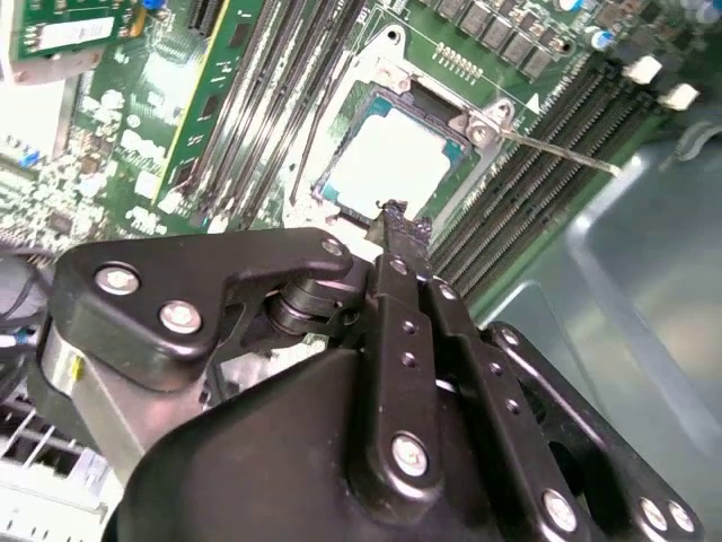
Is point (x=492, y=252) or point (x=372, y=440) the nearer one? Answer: Point (x=372, y=440)
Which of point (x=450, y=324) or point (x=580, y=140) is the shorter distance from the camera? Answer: Point (x=450, y=324)
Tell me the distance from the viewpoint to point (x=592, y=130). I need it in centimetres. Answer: 19.2 centimeters
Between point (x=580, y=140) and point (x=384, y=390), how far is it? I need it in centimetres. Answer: 17.3 centimeters
